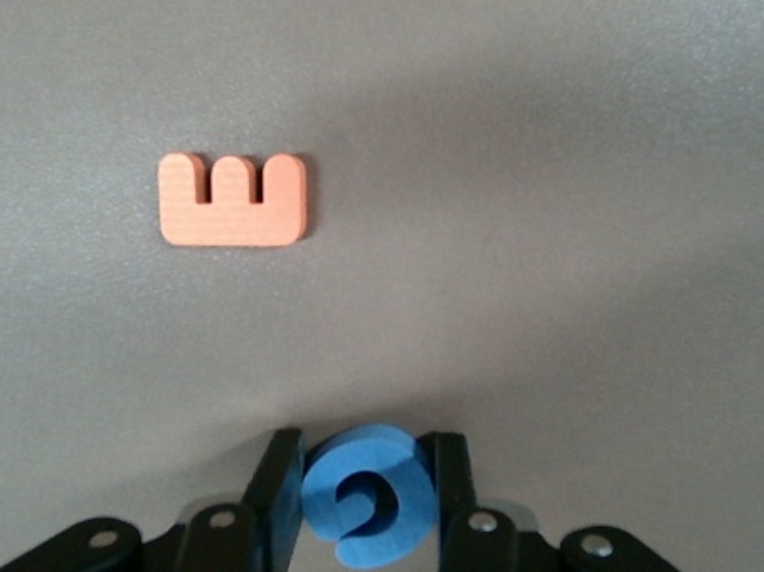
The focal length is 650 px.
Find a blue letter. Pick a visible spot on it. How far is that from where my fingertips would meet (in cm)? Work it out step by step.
Where the fingertips would meet: at (368, 489), depth ≈ 16.4 cm
Blue letter: at (366, 500), depth ≈ 15.0 cm
Ahead = object depth − fingertip depth = 15.0 − 16.4 = -1.4 cm
Right of the fingertips ≈ 0.0 cm
Down from the fingertips ≈ -0.3 cm
Total distance = √(ahead² + right² + down²) = √((-1.4)² + 0.0² + (-0.3)²) = 1.4 cm
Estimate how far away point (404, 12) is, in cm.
14.6
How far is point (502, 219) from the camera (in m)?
0.15
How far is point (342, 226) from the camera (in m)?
0.15
